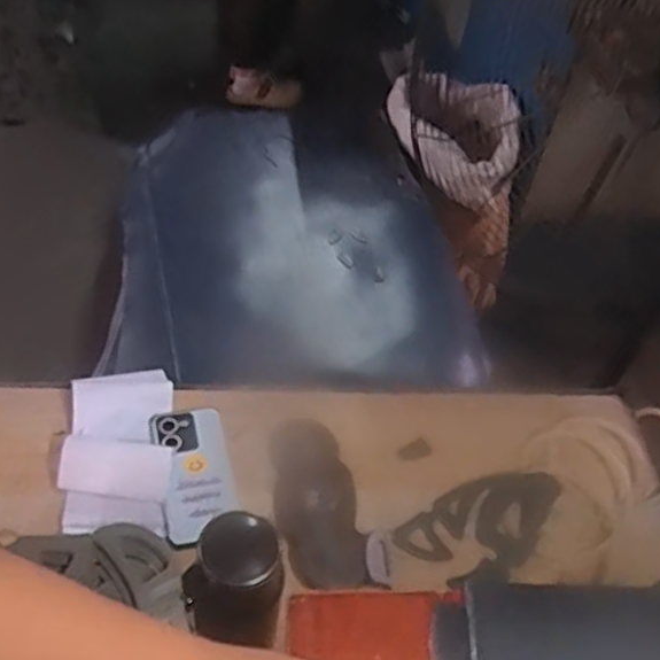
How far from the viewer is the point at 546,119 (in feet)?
5.660

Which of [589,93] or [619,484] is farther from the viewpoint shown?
[589,93]

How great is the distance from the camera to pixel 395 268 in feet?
4.827

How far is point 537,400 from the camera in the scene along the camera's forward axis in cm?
96.2

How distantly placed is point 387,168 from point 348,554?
1.085 m

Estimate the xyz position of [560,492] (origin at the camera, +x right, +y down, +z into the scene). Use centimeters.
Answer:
(26.5, 18.7, 87.6)

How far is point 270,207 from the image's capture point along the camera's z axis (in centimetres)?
151.5

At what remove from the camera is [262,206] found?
151.2cm

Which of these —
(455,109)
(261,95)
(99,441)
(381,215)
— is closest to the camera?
(99,441)

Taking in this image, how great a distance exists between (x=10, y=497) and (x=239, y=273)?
2.128 feet

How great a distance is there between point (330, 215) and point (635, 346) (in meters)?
0.634

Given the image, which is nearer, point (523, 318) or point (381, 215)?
point (381, 215)

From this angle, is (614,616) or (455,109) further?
(455,109)

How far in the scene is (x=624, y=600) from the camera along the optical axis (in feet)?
1.686

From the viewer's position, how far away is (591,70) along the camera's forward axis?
1497 millimetres

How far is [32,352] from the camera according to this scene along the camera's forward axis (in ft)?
5.538

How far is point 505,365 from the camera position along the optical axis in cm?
193.6

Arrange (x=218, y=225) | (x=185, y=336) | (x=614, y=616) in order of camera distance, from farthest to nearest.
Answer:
(x=218, y=225) → (x=185, y=336) → (x=614, y=616)

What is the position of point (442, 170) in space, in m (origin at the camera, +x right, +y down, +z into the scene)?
(0.242, -0.343, 1.634)

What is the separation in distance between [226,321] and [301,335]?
130 mm

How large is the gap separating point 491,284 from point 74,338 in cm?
105.3

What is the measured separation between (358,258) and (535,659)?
1029 mm

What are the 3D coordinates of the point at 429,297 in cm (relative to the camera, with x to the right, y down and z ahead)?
(19.1, -6.1, 145.1)
